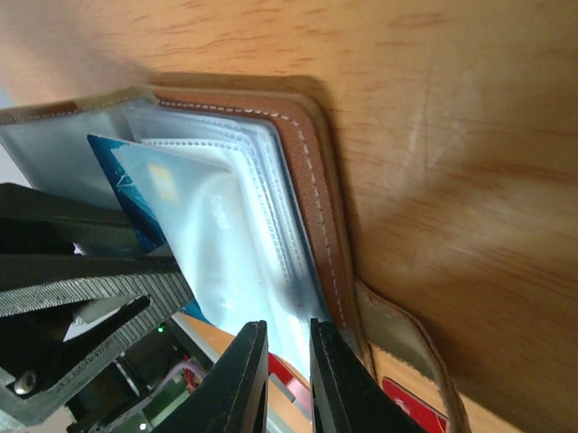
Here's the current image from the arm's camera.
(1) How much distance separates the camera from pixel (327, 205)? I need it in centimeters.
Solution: Roughly 6.8 centimetres.
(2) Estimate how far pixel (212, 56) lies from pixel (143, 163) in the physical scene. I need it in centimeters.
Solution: Roughly 4.0 centimetres.
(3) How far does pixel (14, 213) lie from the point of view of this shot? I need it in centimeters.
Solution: Roughly 12.4 centimetres.
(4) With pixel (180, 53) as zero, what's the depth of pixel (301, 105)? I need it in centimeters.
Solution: Roughly -2.2 centimetres.
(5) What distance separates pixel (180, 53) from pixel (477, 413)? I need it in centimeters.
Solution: Roughly 10.2 centimetres.
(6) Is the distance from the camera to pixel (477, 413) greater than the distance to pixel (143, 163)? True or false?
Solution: False.
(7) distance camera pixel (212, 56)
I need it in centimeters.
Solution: Roughly 7.2 centimetres.
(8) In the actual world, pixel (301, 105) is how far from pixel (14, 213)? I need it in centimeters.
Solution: Roughly 11.9 centimetres.
